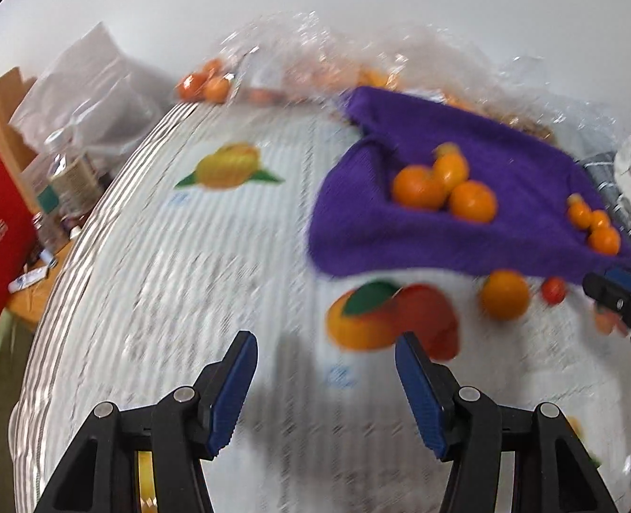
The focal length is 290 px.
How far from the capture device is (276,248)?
18.5cm

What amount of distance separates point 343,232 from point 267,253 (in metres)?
0.05

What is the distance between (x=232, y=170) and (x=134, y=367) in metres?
0.17

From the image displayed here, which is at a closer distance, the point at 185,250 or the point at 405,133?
the point at 185,250

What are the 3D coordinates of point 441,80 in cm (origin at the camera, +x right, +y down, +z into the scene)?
(16.4, -23.6, 31.0)

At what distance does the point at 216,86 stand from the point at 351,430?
0.36 m

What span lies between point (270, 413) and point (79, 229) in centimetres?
36.7

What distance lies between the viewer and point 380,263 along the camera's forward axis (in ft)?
0.58

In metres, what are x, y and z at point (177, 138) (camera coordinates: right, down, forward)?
(-0.142, -0.121, 0.256)

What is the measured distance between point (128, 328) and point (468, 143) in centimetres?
37.3

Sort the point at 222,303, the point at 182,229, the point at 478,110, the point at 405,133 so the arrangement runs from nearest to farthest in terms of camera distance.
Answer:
the point at 222,303 → the point at 182,229 → the point at 405,133 → the point at 478,110

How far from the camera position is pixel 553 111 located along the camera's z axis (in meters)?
0.27

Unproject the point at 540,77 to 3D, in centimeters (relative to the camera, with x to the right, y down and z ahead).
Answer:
(32.8, -27.0, 26.9)

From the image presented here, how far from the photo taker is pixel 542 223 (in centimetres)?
22.4

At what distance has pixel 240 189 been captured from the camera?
0.707 feet

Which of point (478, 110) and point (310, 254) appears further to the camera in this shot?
point (478, 110)

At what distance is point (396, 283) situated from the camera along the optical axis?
0.17 meters

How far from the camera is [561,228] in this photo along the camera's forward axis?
0.23 metres

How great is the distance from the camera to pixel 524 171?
281 mm

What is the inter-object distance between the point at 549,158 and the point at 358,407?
1.315 ft

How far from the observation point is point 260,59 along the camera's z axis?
0.27m

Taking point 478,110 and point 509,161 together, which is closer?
point 509,161

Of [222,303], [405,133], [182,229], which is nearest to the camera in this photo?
[222,303]
